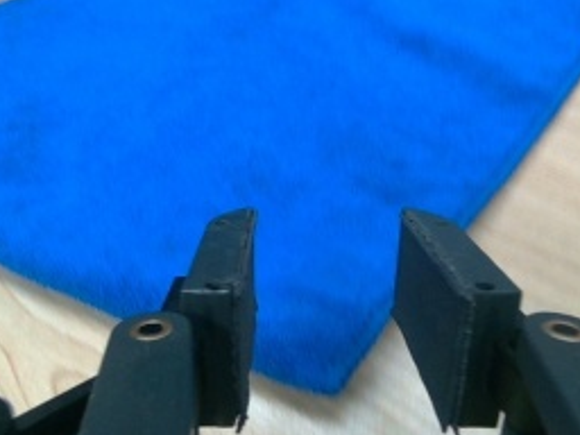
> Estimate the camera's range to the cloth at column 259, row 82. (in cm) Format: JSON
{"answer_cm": 22.7}
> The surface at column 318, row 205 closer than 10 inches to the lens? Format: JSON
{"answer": true}
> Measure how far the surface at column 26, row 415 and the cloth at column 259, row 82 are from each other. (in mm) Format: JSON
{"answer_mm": 188}
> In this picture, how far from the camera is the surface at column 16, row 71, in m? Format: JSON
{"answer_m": 0.249}
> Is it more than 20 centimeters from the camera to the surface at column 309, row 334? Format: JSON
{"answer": false}
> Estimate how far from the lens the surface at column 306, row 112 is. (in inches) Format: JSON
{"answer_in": 8.4}
